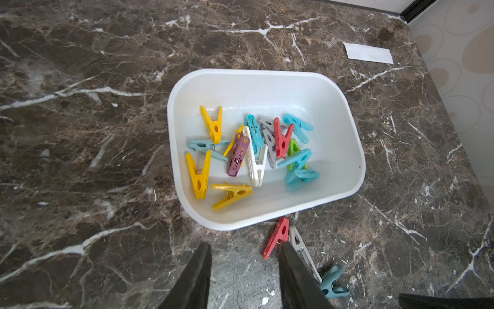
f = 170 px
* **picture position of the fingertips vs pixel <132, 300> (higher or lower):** Higher
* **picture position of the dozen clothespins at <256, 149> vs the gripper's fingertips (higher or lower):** Higher
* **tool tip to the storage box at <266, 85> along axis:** 19.0 cm
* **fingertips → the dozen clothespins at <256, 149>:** 15.9 cm
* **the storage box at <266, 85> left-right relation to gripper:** Right
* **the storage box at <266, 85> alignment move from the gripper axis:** 3.1 cm right, 6.0 cm up
